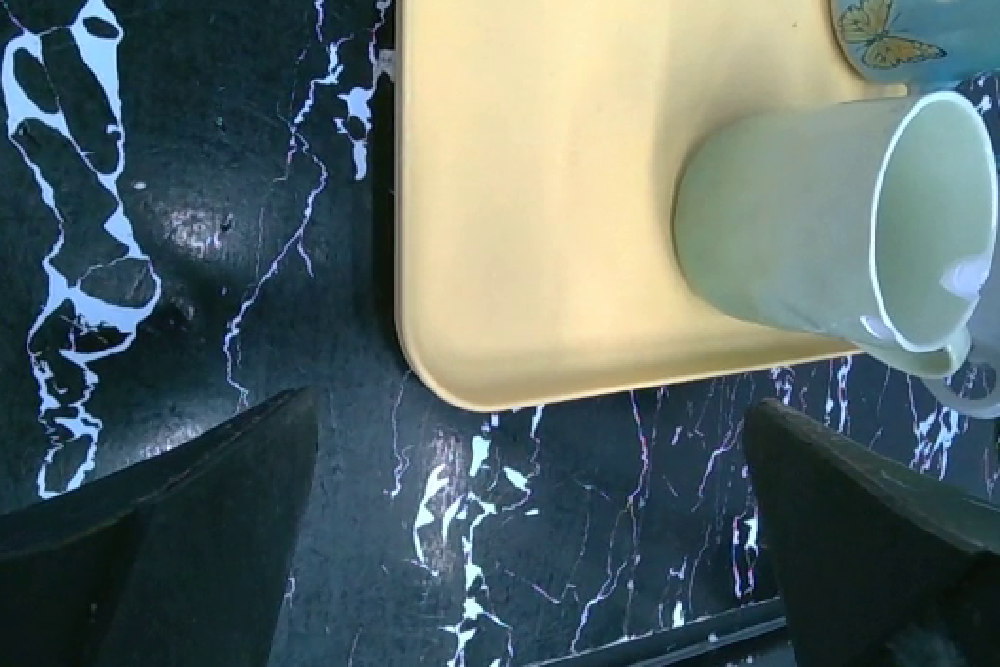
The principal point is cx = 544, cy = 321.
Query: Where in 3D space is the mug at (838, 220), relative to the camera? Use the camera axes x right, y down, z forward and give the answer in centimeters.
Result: (9.2, -3.2, 23.0)
